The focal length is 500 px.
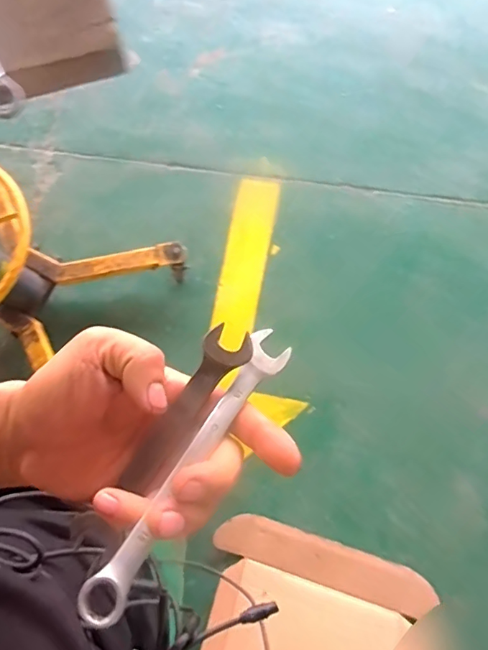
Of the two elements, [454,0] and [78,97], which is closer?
[78,97]

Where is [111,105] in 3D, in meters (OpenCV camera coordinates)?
(-0.408, -0.679, 1.460)

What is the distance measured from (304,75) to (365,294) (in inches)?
28.21

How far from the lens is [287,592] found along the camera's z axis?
1.306m

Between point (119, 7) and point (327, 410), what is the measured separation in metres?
1.358

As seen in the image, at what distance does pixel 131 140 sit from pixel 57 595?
1362 millimetres

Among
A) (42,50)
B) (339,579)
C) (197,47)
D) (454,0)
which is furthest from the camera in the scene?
(454,0)

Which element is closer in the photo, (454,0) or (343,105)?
(343,105)

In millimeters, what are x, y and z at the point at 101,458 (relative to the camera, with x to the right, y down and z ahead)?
(-80, 75, 279)

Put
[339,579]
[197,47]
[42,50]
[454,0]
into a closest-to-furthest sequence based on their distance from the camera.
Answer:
[42,50], [339,579], [197,47], [454,0]

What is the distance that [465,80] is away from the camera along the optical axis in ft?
5.153

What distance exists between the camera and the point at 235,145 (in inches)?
59.06

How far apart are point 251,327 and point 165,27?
39.11 inches

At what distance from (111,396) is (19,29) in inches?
15.25

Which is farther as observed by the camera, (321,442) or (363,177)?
(363,177)

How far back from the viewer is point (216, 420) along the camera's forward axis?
0.878 ft

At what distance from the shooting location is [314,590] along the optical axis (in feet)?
4.317

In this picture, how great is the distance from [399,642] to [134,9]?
75.02 inches

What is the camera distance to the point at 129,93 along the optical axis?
1458 millimetres

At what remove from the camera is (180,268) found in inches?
54.18

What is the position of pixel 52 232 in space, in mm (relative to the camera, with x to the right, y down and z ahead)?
(-573, -278, 1432)

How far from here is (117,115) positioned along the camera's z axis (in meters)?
1.467

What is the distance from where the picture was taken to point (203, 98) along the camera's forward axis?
1.498 m
